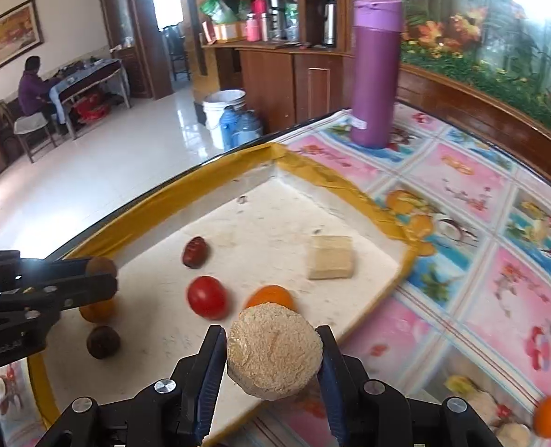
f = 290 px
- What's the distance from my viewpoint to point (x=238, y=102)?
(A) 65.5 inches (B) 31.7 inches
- A
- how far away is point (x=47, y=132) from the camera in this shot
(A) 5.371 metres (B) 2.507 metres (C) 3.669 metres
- B
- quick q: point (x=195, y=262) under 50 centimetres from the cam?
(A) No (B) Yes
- B
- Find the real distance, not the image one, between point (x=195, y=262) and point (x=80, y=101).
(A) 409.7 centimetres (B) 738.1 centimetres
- A
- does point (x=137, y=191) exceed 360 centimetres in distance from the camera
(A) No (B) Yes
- A
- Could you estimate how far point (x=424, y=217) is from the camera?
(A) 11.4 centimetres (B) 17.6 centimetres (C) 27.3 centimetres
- C
